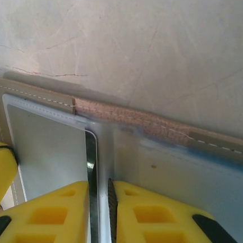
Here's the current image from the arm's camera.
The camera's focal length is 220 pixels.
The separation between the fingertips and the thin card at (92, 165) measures 0.5 inches.
